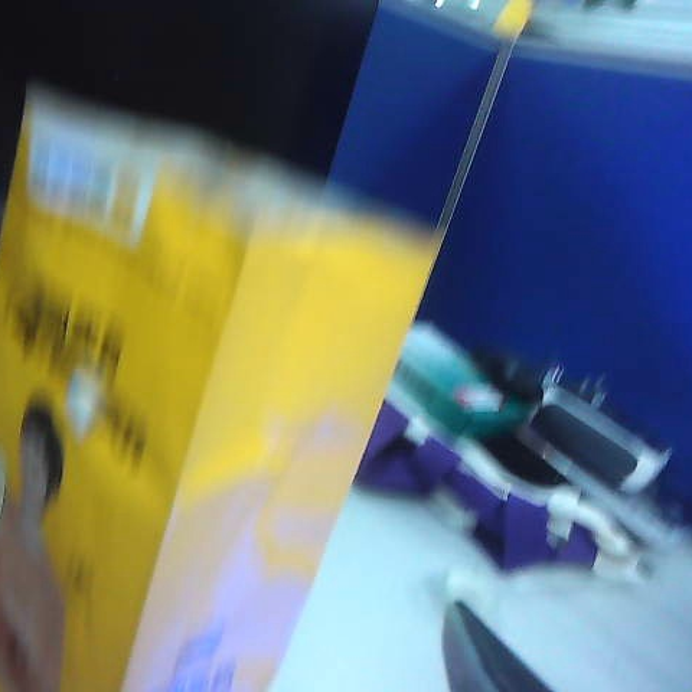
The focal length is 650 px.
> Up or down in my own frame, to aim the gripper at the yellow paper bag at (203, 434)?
Down.
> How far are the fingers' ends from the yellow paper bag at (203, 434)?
9.1 centimetres.
